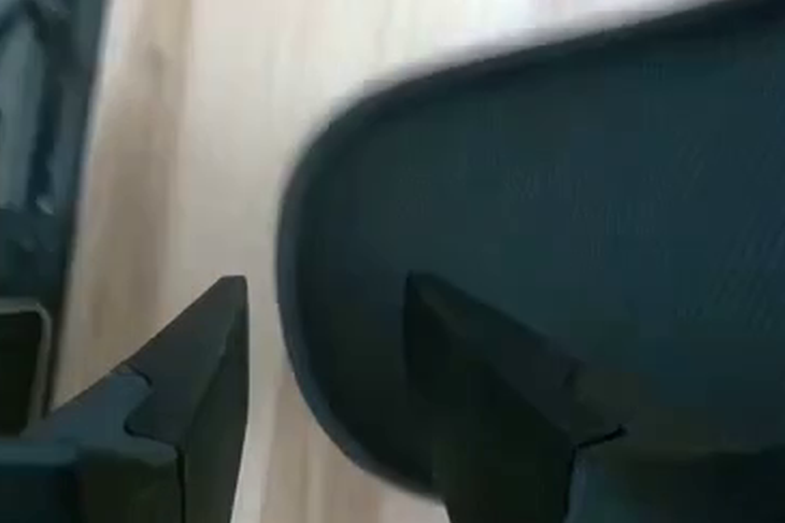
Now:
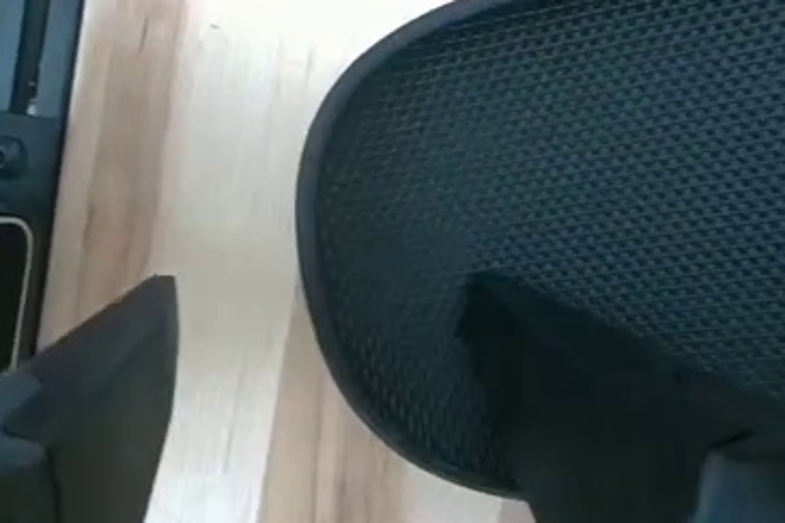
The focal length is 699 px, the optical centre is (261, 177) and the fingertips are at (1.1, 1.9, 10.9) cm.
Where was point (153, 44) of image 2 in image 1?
[155, 149]
